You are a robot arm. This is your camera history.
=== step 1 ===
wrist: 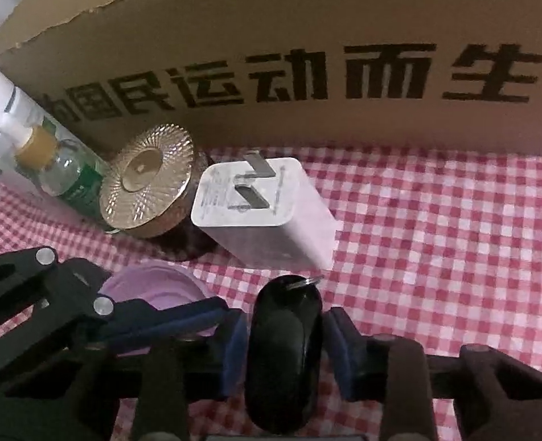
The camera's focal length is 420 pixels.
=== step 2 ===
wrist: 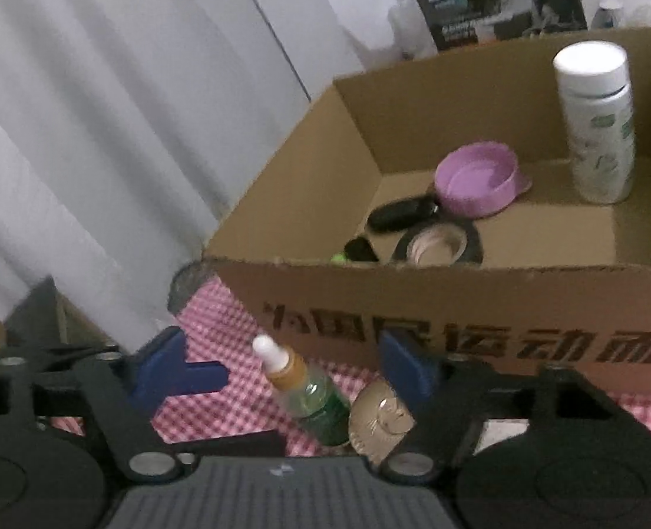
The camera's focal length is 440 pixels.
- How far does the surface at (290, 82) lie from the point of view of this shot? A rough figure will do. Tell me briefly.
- Approximately 1.58 metres.
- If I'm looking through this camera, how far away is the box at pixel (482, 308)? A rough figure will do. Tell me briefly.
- Somewhere near 0.18 metres.
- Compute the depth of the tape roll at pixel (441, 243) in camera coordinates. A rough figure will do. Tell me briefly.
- Around 0.33 metres.
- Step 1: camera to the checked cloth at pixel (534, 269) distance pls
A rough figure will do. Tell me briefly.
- Roughly 0.15 metres.
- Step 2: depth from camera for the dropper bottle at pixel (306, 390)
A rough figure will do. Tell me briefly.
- Maybe 0.22 metres.
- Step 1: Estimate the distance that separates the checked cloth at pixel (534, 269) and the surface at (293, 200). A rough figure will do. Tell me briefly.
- Looks like 0.10 metres.
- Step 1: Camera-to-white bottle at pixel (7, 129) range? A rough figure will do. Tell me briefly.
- That's 0.18 metres.
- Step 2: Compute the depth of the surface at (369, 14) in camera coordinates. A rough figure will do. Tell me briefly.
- The depth is 1.46 metres.
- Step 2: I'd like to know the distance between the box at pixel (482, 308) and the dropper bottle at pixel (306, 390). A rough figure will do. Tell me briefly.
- approx 0.10 metres
